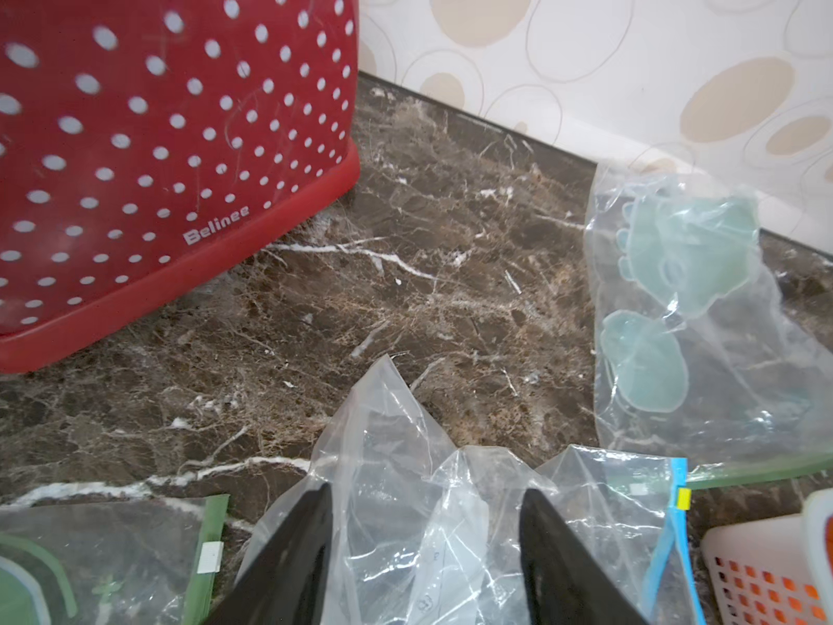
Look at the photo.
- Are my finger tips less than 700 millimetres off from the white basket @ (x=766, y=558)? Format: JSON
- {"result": true}
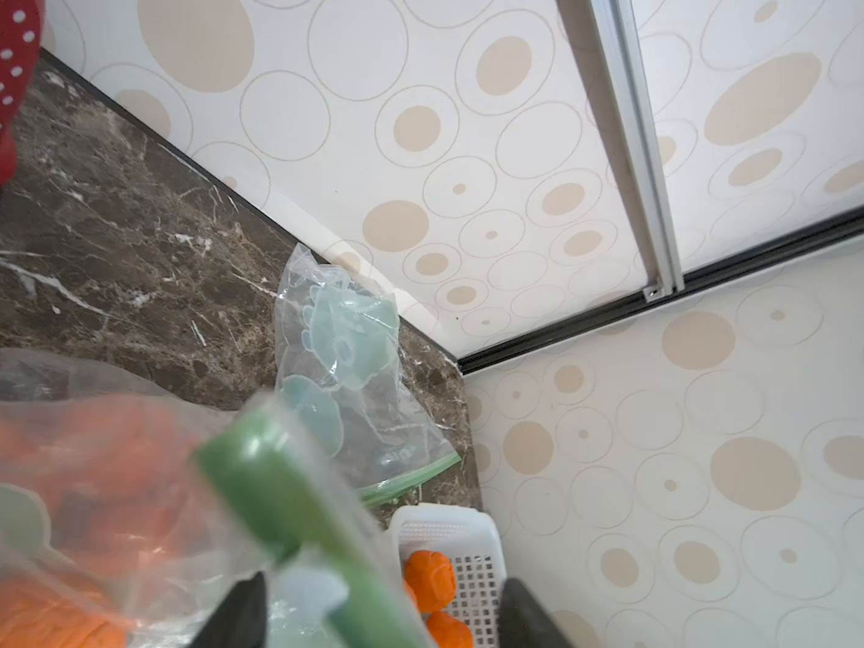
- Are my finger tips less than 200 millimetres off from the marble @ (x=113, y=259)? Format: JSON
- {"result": false}
